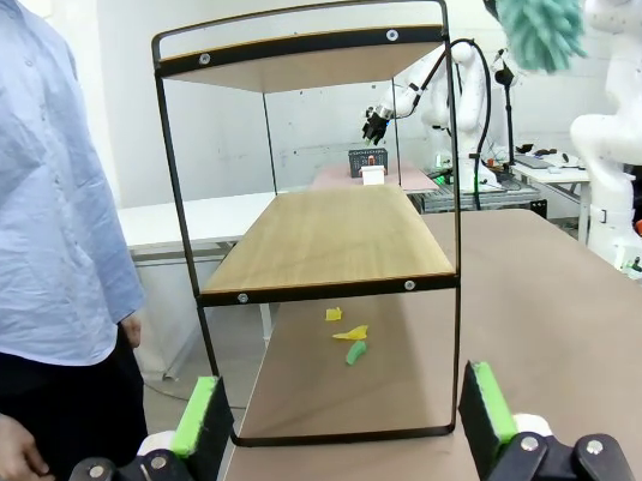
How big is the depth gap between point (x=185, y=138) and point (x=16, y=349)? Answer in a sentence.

The range offset of point (x=185, y=138) beyond point (x=16, y=349) is 2189 mm.

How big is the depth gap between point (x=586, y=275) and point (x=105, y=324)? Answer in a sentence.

The range offset of point (x=586, y=275) beyond point (x=105, y=324) is 94 mm.

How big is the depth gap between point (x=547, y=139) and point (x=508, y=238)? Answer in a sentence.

The range offset of point (x=547, y=139) beyond point (x=508, y=238) is 2477 mm.

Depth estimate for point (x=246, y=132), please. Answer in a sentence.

The picture puts point (x=246, y=132) at a depth of 3404 mm.

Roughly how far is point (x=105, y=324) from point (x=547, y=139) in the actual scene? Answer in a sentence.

distance from point (x=105, y=324) to point (x=547, y=139) is roughly 3733 mm

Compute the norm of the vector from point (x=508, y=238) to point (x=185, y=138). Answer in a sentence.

The distance of point (x=508, y=238) from point (x=185, y=138) is about 2227 mm.

